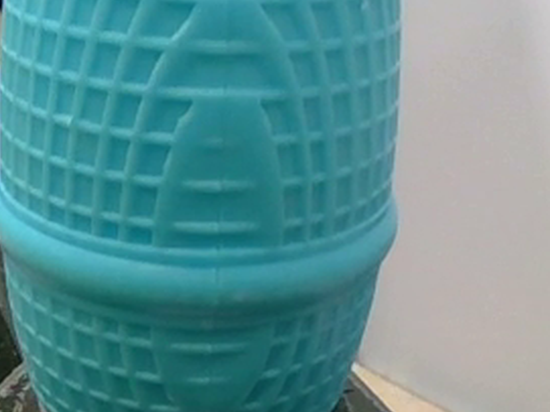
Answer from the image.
From the viewpoint of this photo, the turquoise microphone at pixel column 195, row 157 is 0.073 metres away.
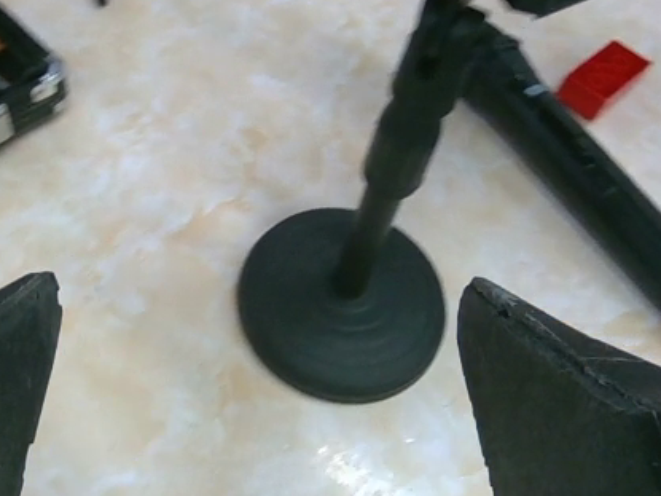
From the viewpoint of this photo, the round-base stand at pixel column 341, row 303 is 0.354 metres away.
